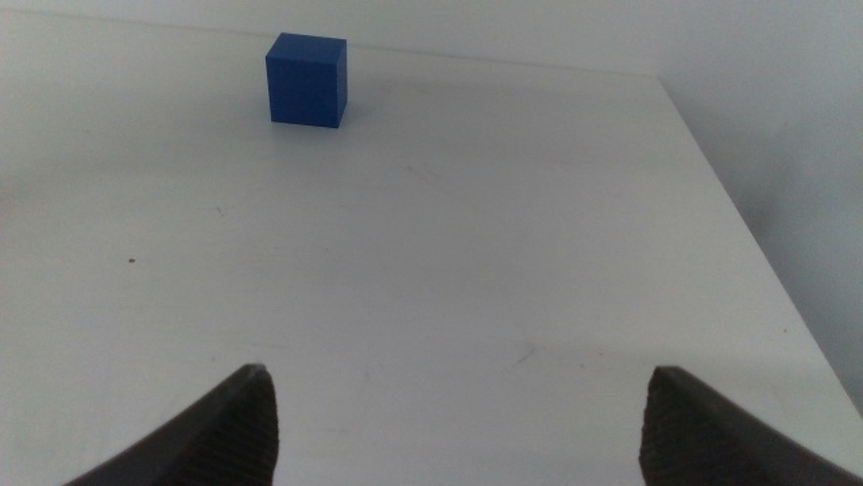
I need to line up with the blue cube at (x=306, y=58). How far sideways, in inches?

From here, 3.8 inches left.

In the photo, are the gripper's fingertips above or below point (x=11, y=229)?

In the photo, the gripper's fingertips are below point (x=11, y=229).

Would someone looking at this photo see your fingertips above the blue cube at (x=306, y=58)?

No.

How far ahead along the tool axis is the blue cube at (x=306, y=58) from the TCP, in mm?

About 359 millimeters.

